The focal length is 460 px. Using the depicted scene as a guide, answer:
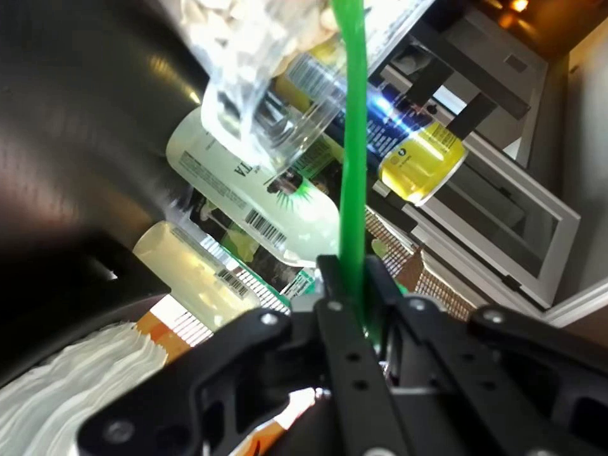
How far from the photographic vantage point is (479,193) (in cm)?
278.1

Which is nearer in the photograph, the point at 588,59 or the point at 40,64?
the point at 40,64

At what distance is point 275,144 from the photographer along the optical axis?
217mm

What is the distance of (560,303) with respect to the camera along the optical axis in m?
2.025

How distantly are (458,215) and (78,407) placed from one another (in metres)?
2.407

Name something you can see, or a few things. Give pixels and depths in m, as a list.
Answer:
- spoon (355, 145): 0.152 m

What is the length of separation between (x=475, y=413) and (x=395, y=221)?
3.449 feet

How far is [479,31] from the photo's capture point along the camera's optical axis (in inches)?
193.53

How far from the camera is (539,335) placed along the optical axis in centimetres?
11.6

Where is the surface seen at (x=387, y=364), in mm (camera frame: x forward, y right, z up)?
(134, 24, -39)

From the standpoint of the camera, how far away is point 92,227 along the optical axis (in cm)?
25.6

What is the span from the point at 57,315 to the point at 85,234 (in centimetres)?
4.7

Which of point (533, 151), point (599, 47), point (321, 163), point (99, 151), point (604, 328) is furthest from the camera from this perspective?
point (599, 47)

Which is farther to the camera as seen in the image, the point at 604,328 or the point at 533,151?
the point at 533,151

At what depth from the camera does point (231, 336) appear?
0.361 feet

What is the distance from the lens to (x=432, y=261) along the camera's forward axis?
2160 mm

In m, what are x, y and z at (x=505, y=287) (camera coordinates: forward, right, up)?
(2.118, 0.881, -0.261)

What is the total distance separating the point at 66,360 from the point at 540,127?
375.1 cm
